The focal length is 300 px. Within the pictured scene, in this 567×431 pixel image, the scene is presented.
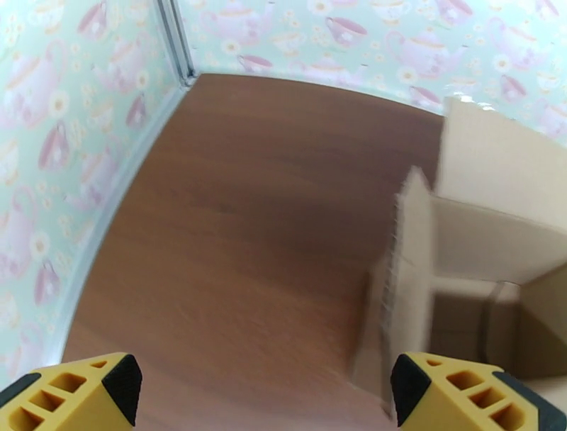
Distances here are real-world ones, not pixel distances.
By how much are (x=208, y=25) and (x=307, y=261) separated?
0.440 metres

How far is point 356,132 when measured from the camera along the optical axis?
408 millimetres

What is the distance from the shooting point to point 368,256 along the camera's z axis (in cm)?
32.4

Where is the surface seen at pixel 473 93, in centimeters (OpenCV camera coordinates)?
(36.5, -23.2, 39.2)

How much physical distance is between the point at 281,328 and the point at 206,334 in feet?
0.257

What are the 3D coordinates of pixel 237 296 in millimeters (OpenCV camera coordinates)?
(-34, 78, 312)

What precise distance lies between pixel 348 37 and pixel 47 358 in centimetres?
68.7

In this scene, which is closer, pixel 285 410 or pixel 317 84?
pixel 285 410

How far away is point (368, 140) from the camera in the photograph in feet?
1.316

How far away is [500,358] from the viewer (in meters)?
0.244

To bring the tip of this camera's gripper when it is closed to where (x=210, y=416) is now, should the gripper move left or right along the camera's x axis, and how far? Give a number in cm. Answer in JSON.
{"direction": "left", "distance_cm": 6.2}

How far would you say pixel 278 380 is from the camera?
0.886 feet

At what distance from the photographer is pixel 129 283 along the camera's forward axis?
0.323 meters

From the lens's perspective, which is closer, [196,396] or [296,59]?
[196,396]

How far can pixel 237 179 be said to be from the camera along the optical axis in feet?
1.247

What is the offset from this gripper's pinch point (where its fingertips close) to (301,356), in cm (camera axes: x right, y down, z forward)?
(3.0, 8.6, 19.0)

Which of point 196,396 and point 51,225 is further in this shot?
point 51,225

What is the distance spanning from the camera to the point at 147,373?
275mm

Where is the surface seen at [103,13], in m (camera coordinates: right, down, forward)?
(-0.242, -0.305, 0.291)

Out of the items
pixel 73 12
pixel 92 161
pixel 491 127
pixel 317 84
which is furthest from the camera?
pixel 317 84

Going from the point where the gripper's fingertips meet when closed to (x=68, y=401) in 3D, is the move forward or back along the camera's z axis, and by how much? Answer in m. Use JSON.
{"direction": "back", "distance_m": 0.039}

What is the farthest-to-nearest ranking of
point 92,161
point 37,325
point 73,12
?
point 92,161 > point 37,325 > point 73,12

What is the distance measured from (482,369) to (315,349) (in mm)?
236

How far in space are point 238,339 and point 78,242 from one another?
28.8 cm

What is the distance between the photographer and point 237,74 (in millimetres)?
486

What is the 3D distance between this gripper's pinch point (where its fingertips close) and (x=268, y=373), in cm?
21.0

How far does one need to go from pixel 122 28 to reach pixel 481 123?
1.588 ft
